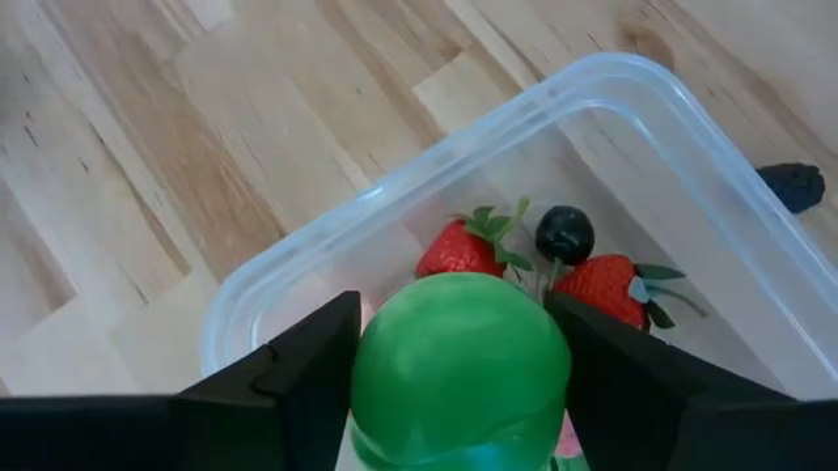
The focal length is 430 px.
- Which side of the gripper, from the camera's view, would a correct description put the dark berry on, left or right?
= right
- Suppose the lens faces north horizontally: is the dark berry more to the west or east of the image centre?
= east
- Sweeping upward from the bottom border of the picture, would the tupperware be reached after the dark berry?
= yes
